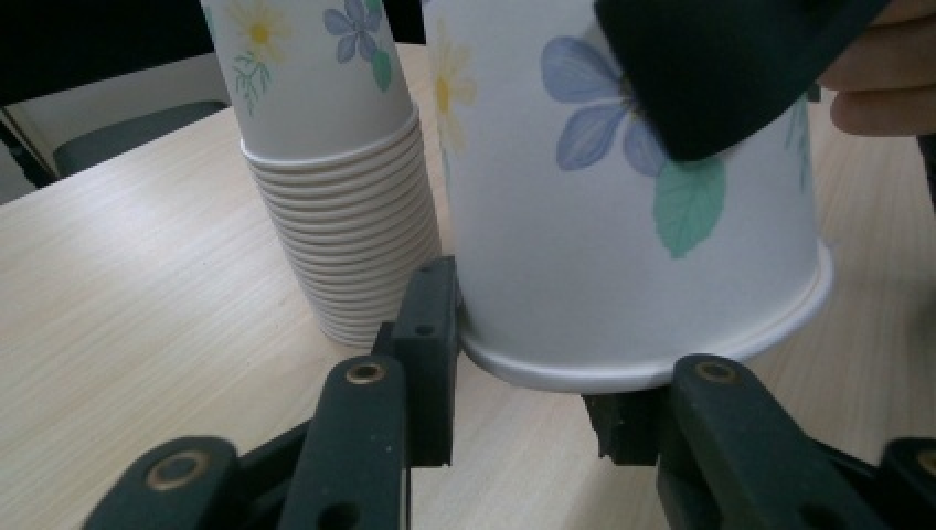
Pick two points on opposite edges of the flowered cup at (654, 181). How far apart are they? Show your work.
Real span ≈ 6.0 cm
Opposite edges: (451, 205), (808, 163)
Span in the image = √((808 − 451)² + (205 − 163)²) = 359 px
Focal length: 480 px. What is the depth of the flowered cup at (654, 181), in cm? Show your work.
Distance from the camera = focal length × real span ÷ span in the image = 480 × 6.0 ÷ 359 = 8.0 cm
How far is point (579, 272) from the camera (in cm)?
7.7
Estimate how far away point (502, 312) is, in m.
0.088
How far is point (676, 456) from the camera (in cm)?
7.6
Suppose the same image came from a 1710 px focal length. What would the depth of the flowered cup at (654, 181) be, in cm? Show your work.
Distance from the camera = focal length × real span ÷ span in the image = 1710 × 6.0 ÷ 359 = 28.6 cm
